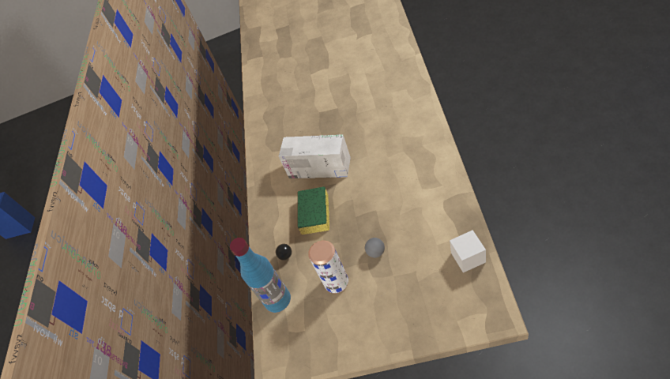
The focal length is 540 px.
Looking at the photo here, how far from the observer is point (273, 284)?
1.06 meters

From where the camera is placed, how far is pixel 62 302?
3.263ft

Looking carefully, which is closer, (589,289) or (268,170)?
(268,170)

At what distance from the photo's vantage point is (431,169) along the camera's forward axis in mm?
1261

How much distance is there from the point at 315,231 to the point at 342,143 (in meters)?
0.22

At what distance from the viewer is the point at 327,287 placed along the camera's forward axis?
3.640ft

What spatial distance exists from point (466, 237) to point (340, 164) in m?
0.35

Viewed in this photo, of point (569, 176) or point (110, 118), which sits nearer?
point (110, 118)

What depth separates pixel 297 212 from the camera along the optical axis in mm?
1233

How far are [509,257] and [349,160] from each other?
992mm

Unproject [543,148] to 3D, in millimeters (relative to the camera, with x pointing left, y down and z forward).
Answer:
(-889, -174, 2288)

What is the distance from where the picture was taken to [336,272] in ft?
3.49

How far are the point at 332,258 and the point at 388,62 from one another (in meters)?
0.71

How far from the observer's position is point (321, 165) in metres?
1.28

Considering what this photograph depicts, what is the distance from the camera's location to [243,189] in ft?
8.02

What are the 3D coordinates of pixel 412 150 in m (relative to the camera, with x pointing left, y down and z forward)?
(-0.190, -0.095, 1.308)

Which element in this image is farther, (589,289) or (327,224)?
(589,289)
